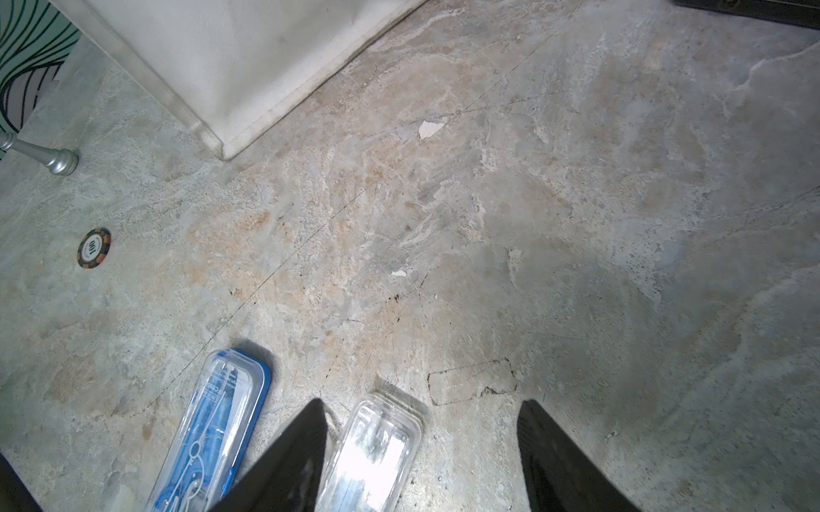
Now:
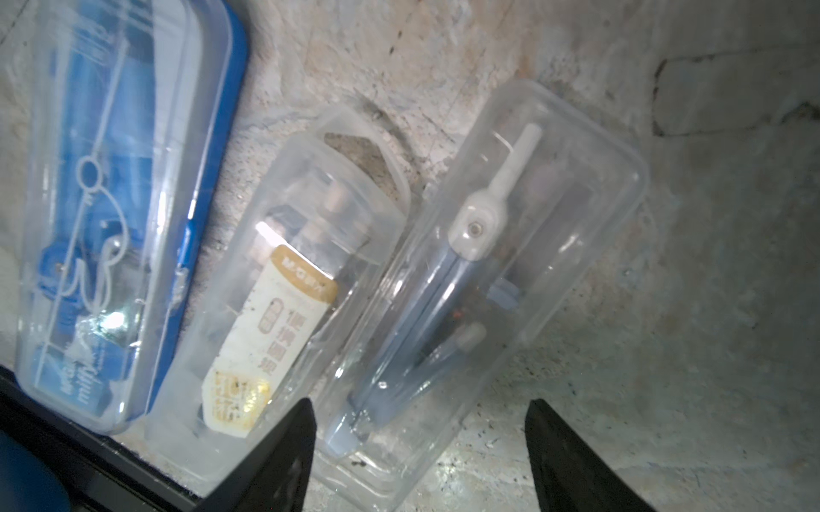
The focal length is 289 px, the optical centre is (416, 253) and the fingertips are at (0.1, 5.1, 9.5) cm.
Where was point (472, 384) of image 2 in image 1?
out of view
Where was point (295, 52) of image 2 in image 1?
[289, 379]
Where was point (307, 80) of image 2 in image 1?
[293, 390]
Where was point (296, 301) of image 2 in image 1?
out of view
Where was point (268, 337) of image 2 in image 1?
out of view
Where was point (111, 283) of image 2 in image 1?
[188, 509]
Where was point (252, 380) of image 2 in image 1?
out of view
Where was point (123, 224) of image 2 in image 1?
[202, 473]
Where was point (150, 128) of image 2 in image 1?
[225, 425]
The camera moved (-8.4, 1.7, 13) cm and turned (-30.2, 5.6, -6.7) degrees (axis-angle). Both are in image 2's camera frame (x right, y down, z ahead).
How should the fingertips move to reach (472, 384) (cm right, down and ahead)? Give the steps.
In image 1: out of view, so can't triangulate
Depth by eye ≈ 10.8 cm
Right of the camera ≈ 2.1 cm
Down from the camera ≈ 4.6 cm
From the fingertips = (right, down, depth) - fingertips = (2.1, 4.6, 10.8) - (0.1, 5.1, 9.5) = (2.0, -0.5, 1.3) cm
Is that point where the fingertips would close? maybe
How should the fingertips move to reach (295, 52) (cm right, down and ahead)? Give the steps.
In image 1: (289, 379)
Lens distortion: small, but non-square pixels can throw off triangulation
Depth by eye ≈ 9.1 cm
Right of the camera ≈ -3.8 cm
Down from the camera ≈ -6.0 cm
From the fingertips = (right, down, depth) - fingertips = (-3.8, -6.0, 9.1) - (0.1, 5.1, 9.5) = (-3.9, -11.1, -0.4) cm
Is that point where the fingertips would close? no
